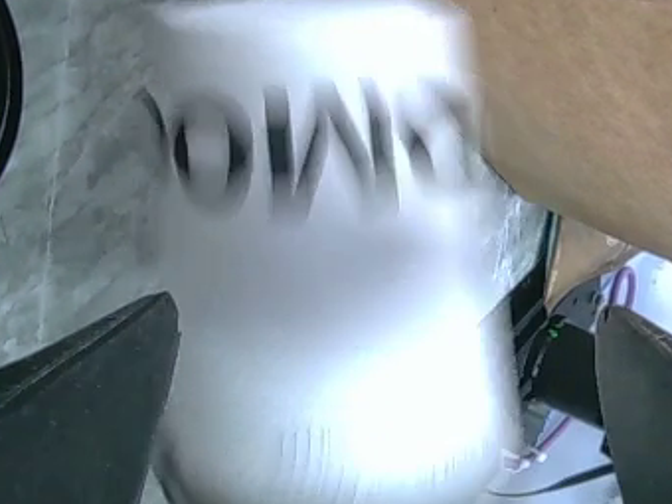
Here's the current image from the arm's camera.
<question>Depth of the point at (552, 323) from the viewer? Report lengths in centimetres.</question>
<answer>The camera is 55.6 cm from the point at (552, 323).</answer>
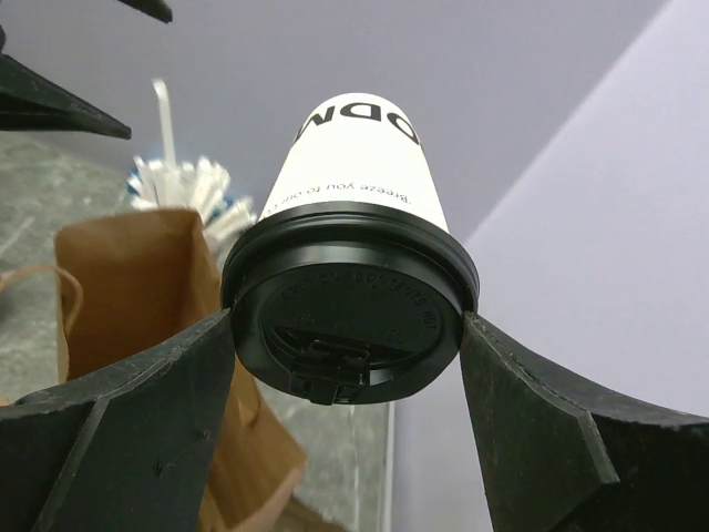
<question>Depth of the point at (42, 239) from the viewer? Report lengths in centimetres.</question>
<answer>The camera is 66.8 cm from the point at (42, 239).</answer>
